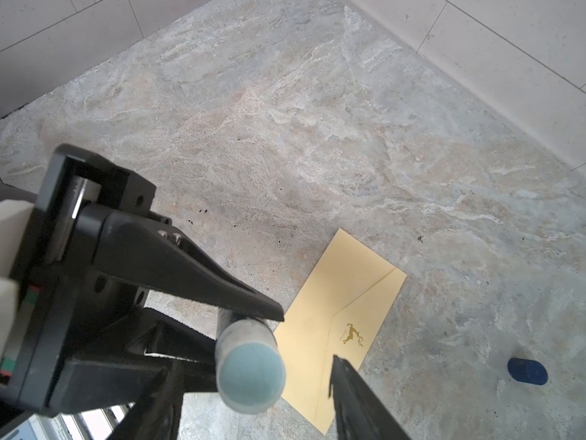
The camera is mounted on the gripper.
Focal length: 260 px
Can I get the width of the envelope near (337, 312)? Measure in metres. roughly 0.113 metres
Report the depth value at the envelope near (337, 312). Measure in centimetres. 34.9 centimetres.
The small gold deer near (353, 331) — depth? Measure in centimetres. It's 34.1 centimetres away.
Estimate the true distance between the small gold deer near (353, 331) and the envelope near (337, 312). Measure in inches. Just about 1.1 inches.
